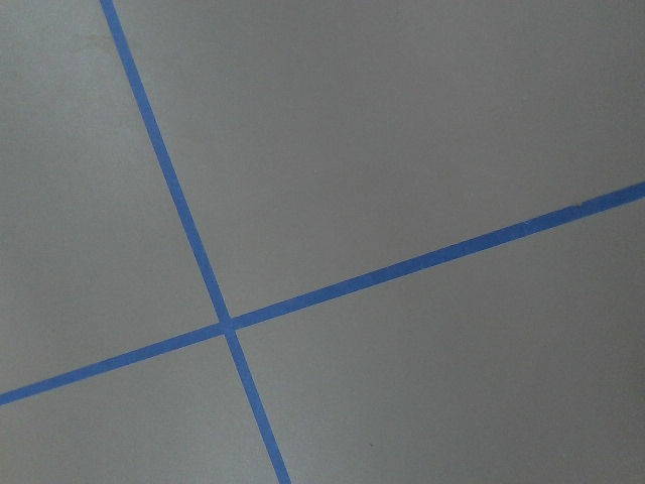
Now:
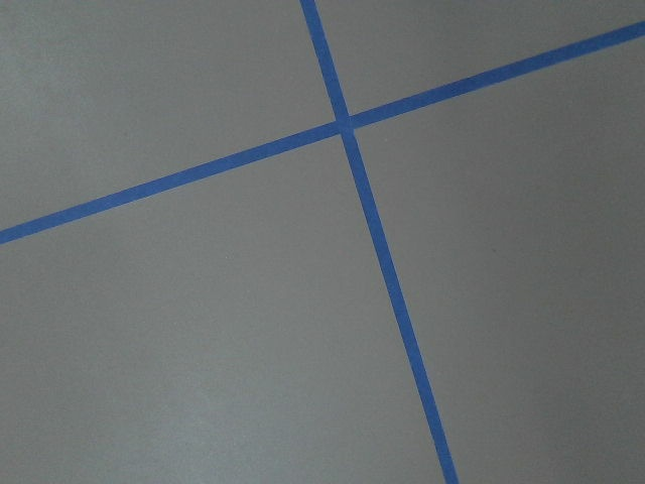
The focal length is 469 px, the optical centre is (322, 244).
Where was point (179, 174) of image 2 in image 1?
[96, 365]
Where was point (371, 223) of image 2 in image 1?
[257, 413]
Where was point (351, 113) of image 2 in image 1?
[233, 316]
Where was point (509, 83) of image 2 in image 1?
[372, 289]
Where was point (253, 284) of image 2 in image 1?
[162, 461]
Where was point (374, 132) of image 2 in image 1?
[253, 333]
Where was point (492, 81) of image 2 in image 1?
[355, 287]
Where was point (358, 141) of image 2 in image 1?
[240, 339]
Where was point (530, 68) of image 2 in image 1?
[391, 275]
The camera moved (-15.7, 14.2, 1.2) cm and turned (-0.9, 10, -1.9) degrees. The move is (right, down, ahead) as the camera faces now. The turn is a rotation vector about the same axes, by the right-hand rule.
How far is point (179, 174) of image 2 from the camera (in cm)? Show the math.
In image 1: (96, 365)
Lens distortion: small
Corrected for the turn = (96, 365) rotated by (0.9, -10, 1.9) degrees = (-19, 360)
Disparity in x = -19 - 179 = -198 px
Pixels from centre = -19 - 322 = -341 px
Depth = (focal length * move right - pixels from centre * move ahead) / disparity = (469 * (-15.7) - (-341) * 1.2) / (-198) = (-7363.3 - (-409.2)) / (-198) = -6954.1 / (-198) = 35.1 cm
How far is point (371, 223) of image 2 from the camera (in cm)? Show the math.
In image 1: (257, 413)
Lens distortion: small
Corrected for the turn = (257, 413) rotated by (0.9, -10, 1.9) degrees = (165, 408)
Disparity in x = 165 - 371 = -206 px
Pixels from centre = 165 - 322 = -157 px
Depth = (focal length * move right - pixels from centre * move ahead) / disparity = (469 * (-15.7) - (-157) * 1.2) / (-206) = (-7363.3 - (-188.4)) / (-206) = -7174.9 / (-206) = 34.8 cm
